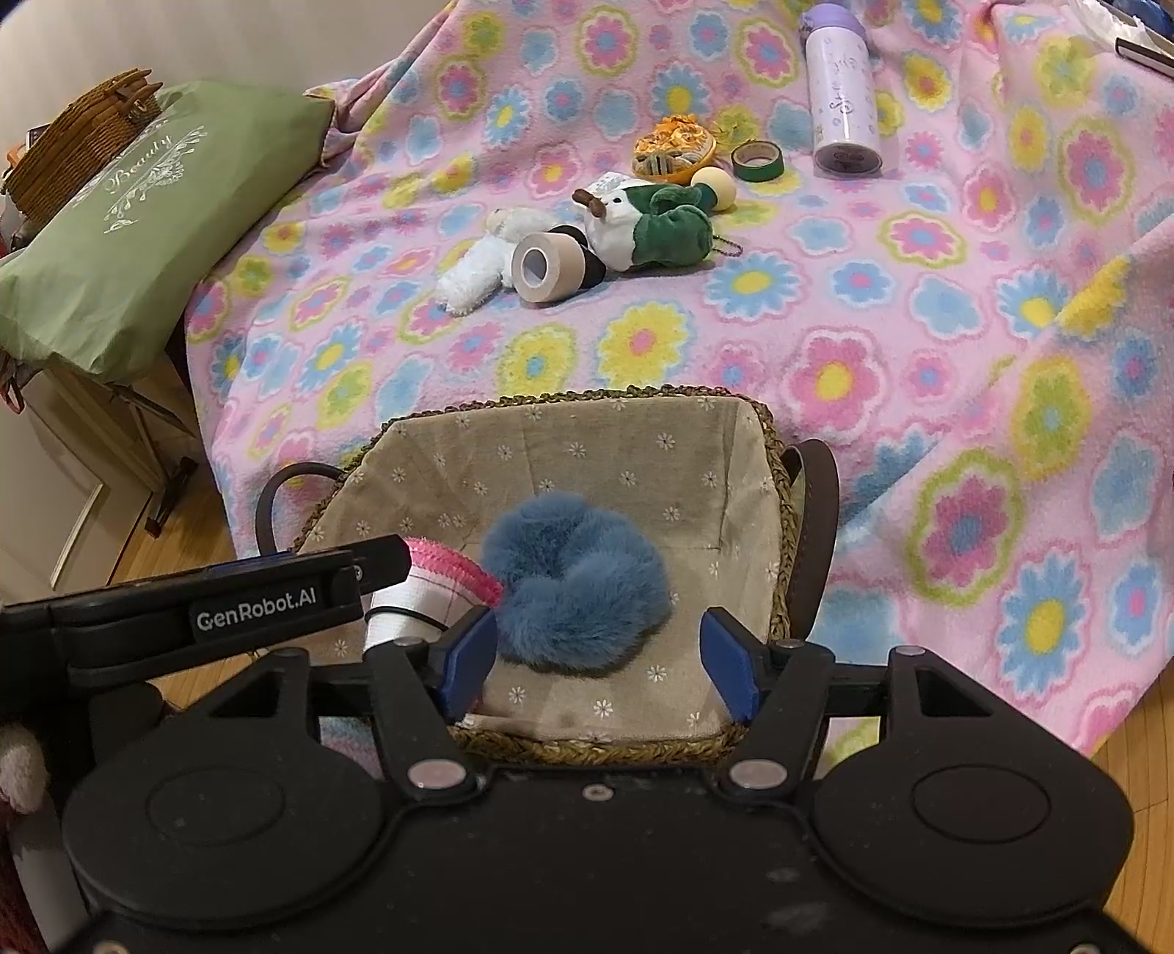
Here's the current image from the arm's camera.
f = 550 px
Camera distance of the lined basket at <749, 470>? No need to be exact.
Approximately 25 centimetres
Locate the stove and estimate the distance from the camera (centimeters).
I can't tell, because I don't see any stove.
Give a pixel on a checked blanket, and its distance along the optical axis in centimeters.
I don't see a checked blanket.
